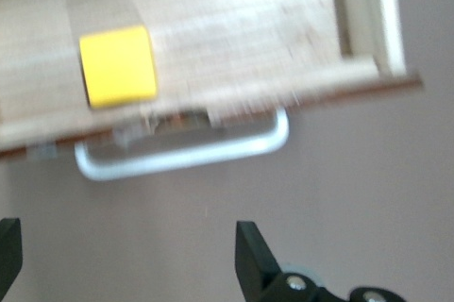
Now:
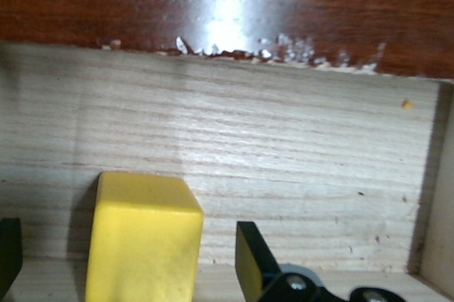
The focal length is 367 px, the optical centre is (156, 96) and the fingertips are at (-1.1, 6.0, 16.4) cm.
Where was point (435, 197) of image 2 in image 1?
out of view
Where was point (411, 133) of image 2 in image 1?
out of view
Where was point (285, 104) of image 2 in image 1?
out of view
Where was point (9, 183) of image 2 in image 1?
[39, 66]
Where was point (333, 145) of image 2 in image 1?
out of view
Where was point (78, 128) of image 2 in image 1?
[70, 19]
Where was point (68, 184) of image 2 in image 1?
[74, 56]
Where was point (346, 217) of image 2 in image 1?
[279, 32]
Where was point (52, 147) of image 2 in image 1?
[58, 35]
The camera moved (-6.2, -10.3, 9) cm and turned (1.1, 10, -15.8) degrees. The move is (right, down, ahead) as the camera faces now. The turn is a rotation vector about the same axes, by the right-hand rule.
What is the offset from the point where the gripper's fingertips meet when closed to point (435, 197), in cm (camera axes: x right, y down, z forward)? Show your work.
In image 1: out of view, so can't triangulate
Depth by eye ~ 23.4 cm
Right of the camera ~ 18.1 cm
Down from the camera ~ 6.5 cm
Offset = (right, down, depth) - fingertips = (18.1, 6.5, 23.4) - (-1.1, 6.0, 16.4) = (19.2, 0.5, 7.0) cm
Is that point where the fingertips would close? no
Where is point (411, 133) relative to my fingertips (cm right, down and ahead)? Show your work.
In image 1: out of view, so can't triangulate
Depth by eye ~ 23.0 cm
Right of the camera ~ 16.2 cm
Down from the camera ~ 2.3 cm
Offset = (right, down, depth) - fingertips = (16.2, 2.3, 23.0) - (-1.1, 6.0, 16.4) = (17.3, -3.7, 6.6) cm
Is that point where the fingertips would close? no
